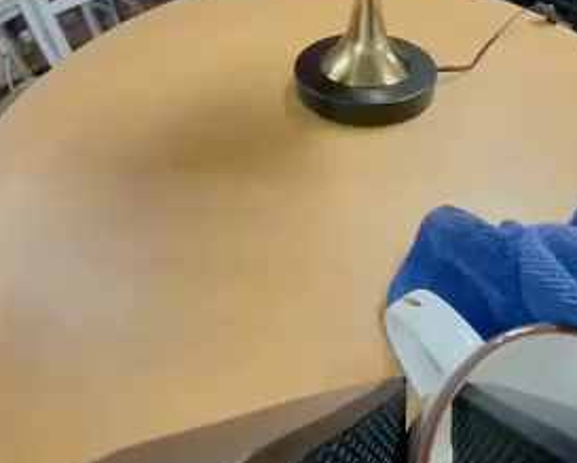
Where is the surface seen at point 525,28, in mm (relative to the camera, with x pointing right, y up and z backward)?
(318, 314, -330)

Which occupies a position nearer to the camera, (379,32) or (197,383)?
(197,383)

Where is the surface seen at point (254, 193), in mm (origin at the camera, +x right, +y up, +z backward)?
(-24, 27, -237)

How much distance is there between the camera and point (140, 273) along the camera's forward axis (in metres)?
0.222

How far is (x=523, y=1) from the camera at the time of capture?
0.605 metres

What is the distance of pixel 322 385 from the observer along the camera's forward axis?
6.28 inches

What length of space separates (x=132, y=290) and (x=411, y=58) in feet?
0.956

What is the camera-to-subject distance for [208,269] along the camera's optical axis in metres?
0.212

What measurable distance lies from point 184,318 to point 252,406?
6.6 cm

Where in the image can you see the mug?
(571,392)

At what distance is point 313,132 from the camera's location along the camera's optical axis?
10.27 inches

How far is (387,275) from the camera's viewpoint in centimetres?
18.2

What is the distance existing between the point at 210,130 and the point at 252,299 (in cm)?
16.3

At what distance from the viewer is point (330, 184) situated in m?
0.227

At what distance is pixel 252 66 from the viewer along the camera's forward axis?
33.6 cm

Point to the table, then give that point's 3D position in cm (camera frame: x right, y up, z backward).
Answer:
(149, 227), at (-10.0, 0.3, -24.2)

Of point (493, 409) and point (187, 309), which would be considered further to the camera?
point (187, 309)

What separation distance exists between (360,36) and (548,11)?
39.5cm

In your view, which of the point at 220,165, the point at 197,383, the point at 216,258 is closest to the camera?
the point at 197,383
